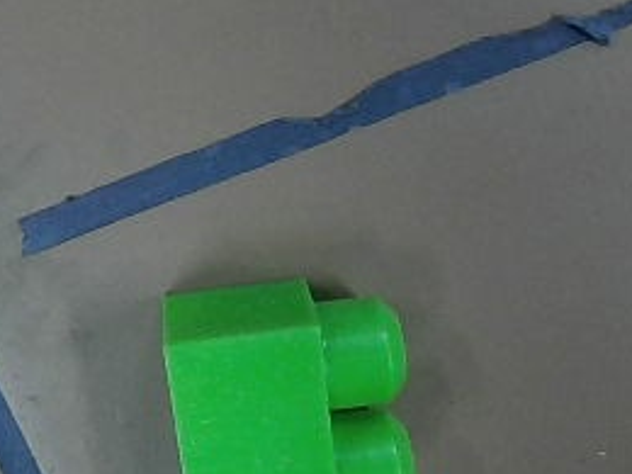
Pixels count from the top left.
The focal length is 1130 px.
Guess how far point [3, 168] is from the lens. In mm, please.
It's about 277 mm away.
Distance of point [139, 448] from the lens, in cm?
Roughly 30.9 cm.
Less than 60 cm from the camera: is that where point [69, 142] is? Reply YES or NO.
YES.
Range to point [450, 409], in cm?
31.5 cm from the camera.
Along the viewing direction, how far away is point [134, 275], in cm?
Around 29.2 cm.
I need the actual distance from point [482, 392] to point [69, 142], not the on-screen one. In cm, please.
About 13.0 cm apart.
